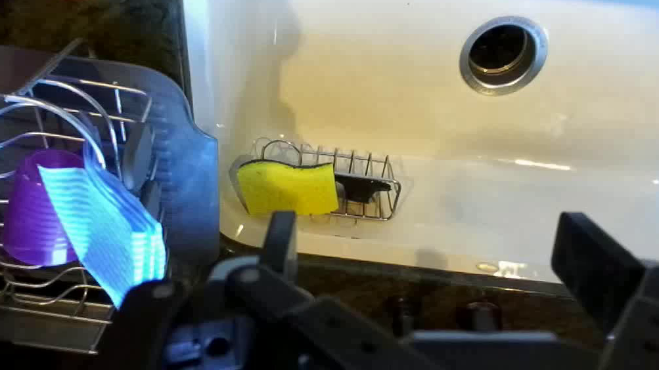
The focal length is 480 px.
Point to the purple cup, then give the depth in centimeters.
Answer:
(35, 218), 40.8 centimeters

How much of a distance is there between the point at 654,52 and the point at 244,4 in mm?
531

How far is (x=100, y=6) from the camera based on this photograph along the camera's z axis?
0.405m

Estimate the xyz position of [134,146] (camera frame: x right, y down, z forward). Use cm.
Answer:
(-13.9, -2.7, 34.5)

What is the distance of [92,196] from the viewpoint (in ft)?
1.263

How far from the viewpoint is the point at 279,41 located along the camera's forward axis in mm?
639

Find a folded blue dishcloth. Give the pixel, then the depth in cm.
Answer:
(106, 229), 38.4 cm

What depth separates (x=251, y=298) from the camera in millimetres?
107

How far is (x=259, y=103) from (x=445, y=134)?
284 mm

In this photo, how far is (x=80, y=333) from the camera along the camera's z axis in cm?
54.2

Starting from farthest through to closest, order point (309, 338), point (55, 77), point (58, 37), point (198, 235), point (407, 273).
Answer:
point (407, 273) → point (198, 235) → point (58, 37) → point (55, 77) → point (309, 338)

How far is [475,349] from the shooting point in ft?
0.305

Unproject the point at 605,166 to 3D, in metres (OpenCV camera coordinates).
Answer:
(0.431, -0.029, 0.750)

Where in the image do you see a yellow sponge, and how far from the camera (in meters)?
(290, 189), 0.589 meters

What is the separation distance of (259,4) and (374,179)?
261 mm

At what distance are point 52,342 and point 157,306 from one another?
1.720ft

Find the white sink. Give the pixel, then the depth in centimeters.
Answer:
(362, 90), 68.5 centimeters

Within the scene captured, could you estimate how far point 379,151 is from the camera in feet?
2.450

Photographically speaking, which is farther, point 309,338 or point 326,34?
point 326,34

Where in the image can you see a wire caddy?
(397, 191)

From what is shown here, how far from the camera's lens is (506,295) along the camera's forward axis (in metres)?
0.621

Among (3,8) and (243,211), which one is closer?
(3,8)
